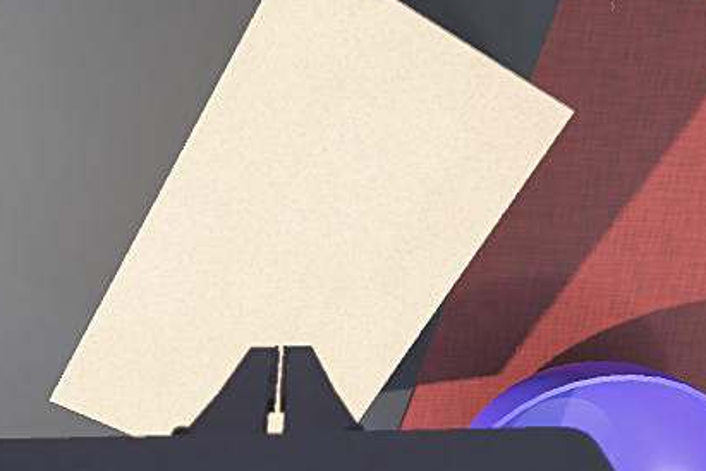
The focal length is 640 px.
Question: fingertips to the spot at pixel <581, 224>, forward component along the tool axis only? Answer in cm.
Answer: 16.9cm

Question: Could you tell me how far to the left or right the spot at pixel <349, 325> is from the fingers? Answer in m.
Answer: right by 0.025m

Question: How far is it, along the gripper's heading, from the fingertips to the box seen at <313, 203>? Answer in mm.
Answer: 82mm

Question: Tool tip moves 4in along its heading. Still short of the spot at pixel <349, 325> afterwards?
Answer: nope

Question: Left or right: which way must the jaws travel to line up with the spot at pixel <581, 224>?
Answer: right

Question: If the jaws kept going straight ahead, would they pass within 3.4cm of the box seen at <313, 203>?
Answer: yep

